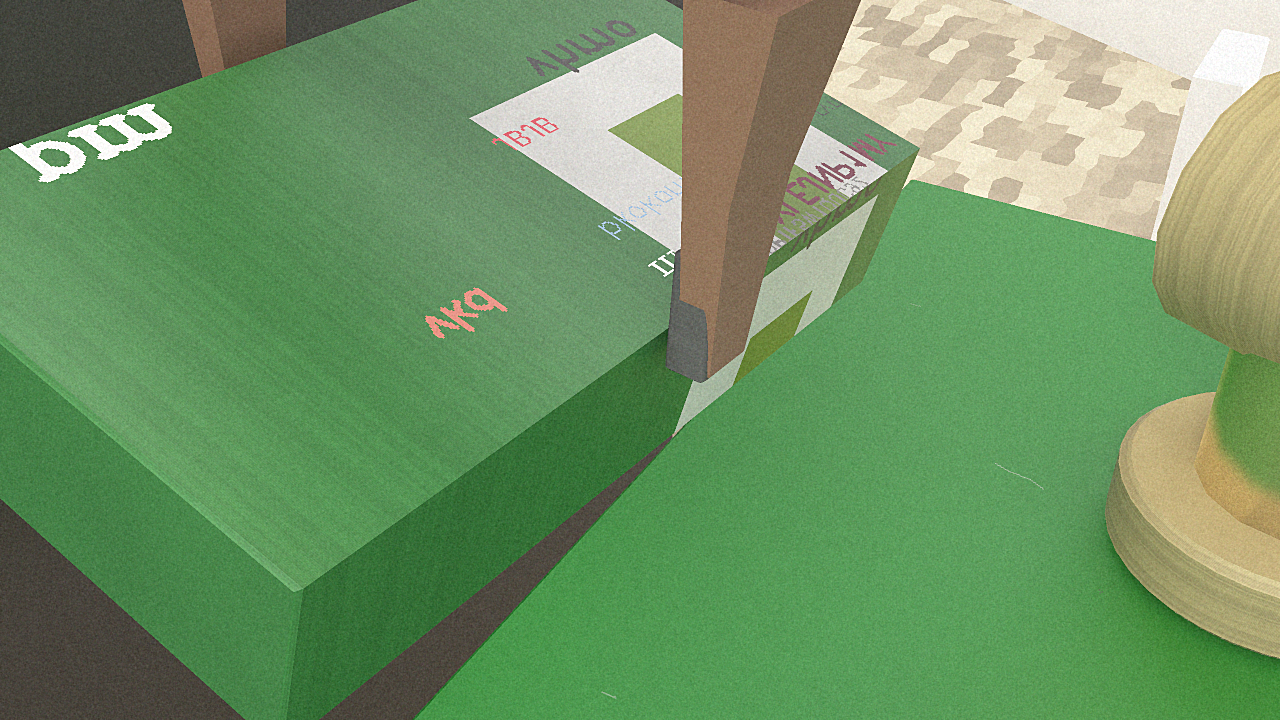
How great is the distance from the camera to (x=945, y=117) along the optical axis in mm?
3229

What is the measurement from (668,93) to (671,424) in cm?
7.0

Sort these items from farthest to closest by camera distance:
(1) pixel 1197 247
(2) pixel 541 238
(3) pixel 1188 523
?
(3) pixel 1188 523 → (1) pixel 1197 247 → (2) pixel 541 238

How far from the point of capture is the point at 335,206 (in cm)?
23.6

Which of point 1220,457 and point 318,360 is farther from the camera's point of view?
point 1220,457

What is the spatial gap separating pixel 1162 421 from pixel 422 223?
0.443m

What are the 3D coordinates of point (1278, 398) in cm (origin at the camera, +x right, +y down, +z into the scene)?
(22.9, 1.4, 51.3)

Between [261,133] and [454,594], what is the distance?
0.285 feet

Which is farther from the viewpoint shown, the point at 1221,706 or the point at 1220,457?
the point at 1220,457

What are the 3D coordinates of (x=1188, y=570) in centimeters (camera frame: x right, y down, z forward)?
(20.5, 7.9, 53.5)

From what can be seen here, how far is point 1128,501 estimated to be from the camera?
56.2cm

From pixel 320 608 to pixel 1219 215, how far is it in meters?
0.407

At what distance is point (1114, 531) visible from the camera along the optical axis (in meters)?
0.577

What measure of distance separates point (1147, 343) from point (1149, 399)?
51mm

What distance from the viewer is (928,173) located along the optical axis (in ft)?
9.800

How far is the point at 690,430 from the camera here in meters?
0.641

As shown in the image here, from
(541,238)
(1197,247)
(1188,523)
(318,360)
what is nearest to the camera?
(318,360)

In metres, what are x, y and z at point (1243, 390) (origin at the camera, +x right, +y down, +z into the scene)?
(0.223, 0.011, 0.528)

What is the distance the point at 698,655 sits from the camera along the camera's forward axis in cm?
52.6

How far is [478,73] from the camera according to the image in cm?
27.7

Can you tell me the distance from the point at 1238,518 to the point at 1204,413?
71mm

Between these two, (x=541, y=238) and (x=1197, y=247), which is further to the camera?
(x=1197, y=247)

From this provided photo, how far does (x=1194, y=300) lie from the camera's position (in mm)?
521
